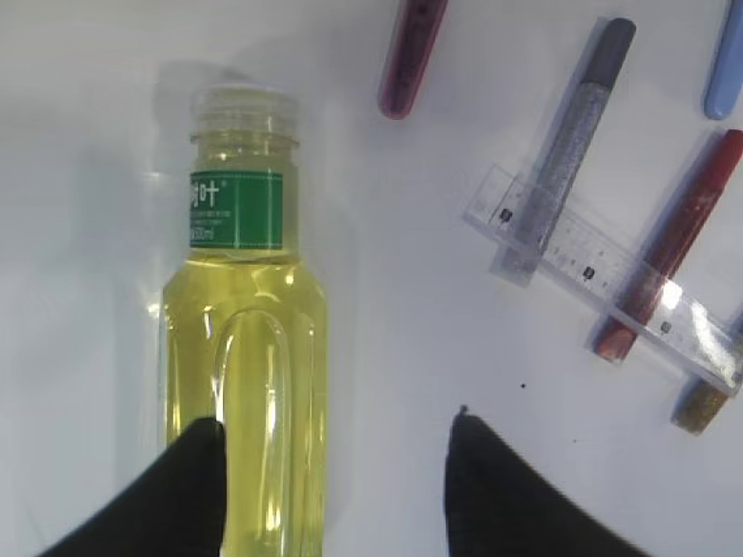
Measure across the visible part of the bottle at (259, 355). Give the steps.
Physical span: about 6.4 cm
Endpoints: (162, 355), (327, 355)
Span in the image = 327 - 162 = 165 px
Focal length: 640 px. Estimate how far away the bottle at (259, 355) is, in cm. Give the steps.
Depth = focal length * physical span / span in the image = 640 * 6.4 / 165 = 24.8 cm
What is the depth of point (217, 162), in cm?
22.3
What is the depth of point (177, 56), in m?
0.261
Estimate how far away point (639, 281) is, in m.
0.311
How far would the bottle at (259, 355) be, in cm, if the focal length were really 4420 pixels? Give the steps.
Depth = focal length * physical span / span in the image = 4420 * 6.4 / 165 = 171.4 cm
